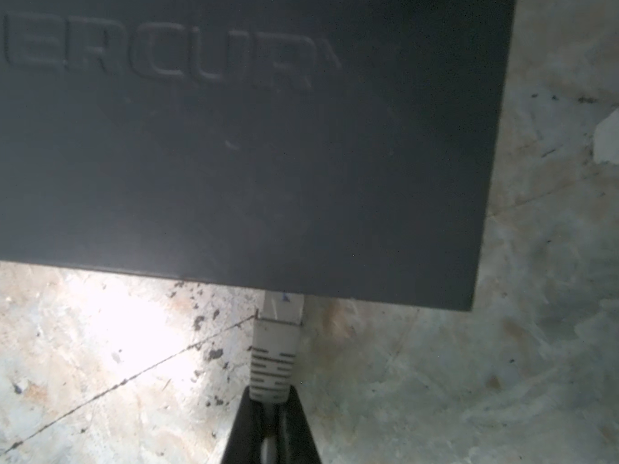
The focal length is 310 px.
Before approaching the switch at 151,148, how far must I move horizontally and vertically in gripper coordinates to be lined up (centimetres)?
2.7 centimetres left, then 7.0 centimetres up
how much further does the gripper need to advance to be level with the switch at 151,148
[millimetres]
12 millimetres
